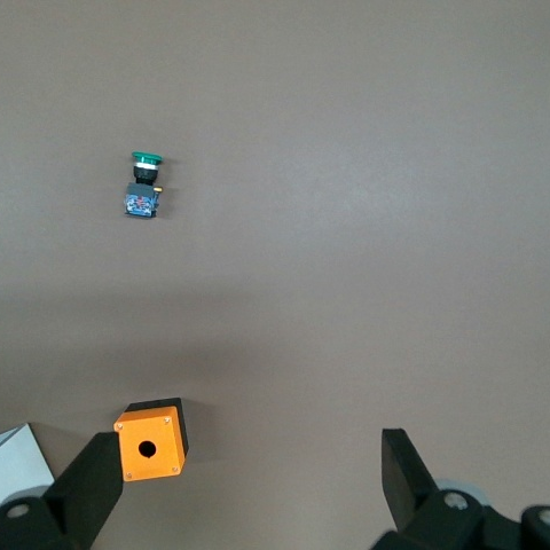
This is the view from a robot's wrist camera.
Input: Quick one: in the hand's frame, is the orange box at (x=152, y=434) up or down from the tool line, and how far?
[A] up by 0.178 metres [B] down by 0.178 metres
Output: [B]
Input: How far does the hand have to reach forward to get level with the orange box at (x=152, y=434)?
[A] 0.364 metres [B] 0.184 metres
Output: [A]
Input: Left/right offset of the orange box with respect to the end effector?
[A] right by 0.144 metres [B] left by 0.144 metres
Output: [B]
